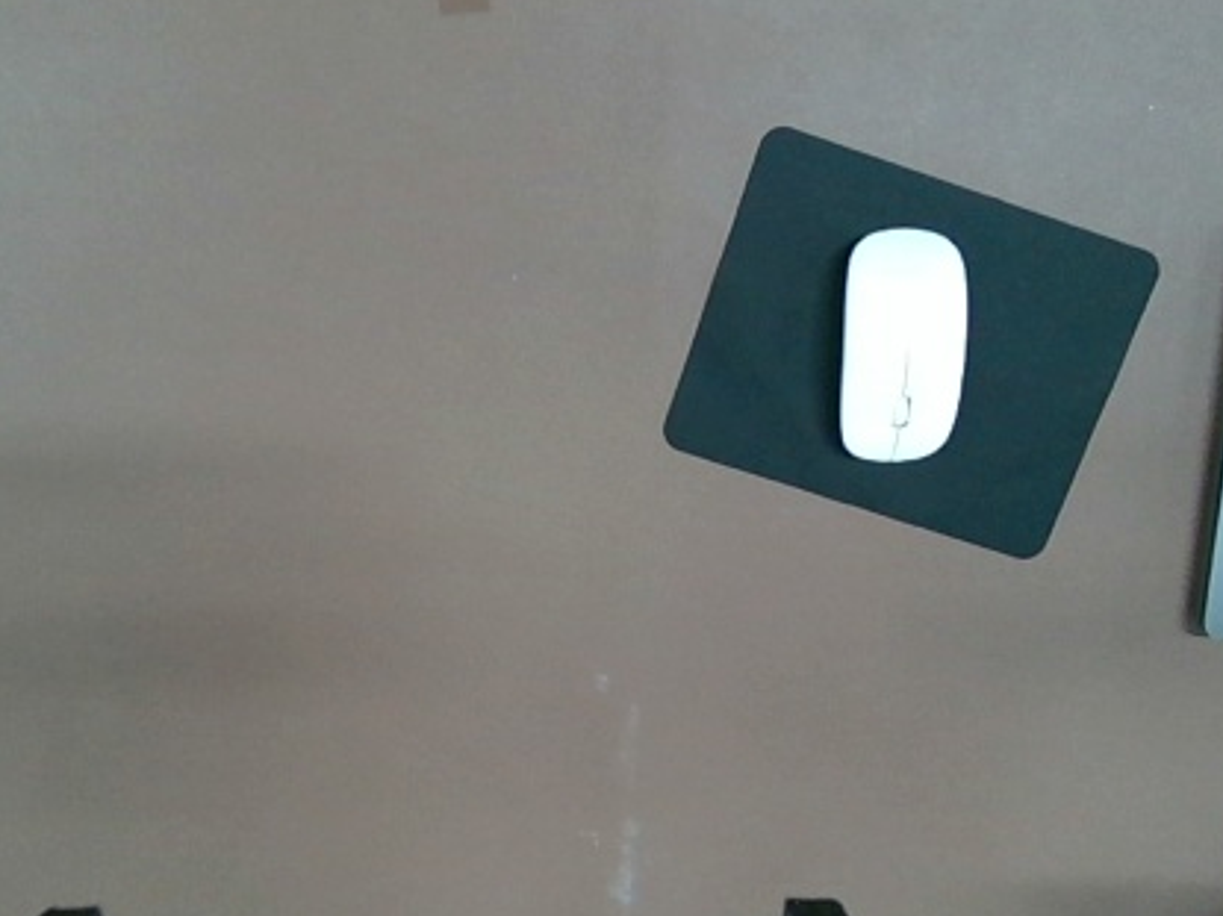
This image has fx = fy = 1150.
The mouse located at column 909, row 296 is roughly 5.8 cm across.
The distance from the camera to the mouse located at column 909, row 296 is 54.0 cm.
